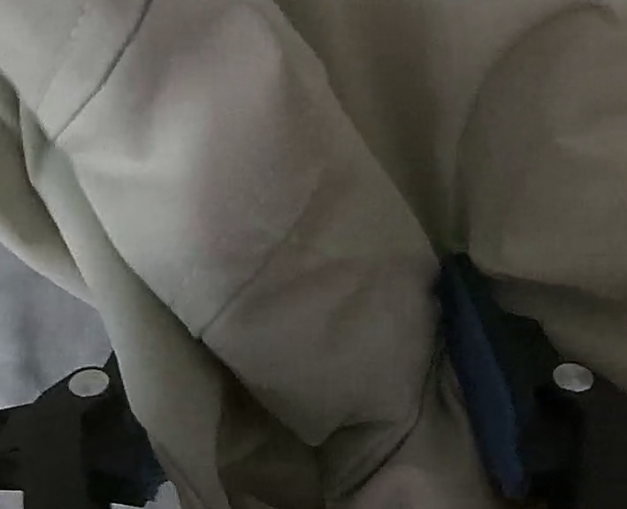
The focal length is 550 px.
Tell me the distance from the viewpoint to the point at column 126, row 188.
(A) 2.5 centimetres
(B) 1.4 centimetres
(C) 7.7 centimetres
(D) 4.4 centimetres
(C) 7.7 centimetres

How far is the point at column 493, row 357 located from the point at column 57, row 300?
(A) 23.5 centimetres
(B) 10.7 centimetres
(B) 10.7 centimetres

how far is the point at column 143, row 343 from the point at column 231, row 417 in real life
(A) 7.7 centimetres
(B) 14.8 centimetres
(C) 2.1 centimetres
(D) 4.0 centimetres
(C) 2.1 centimetres

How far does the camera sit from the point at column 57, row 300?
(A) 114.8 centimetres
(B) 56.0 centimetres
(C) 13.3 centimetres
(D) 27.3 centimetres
(C) 13.3 centimetres

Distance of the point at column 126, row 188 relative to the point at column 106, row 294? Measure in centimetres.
2.0 centimetres.

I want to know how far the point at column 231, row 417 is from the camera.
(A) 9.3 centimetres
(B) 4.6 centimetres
(A) 9.3 centimetres

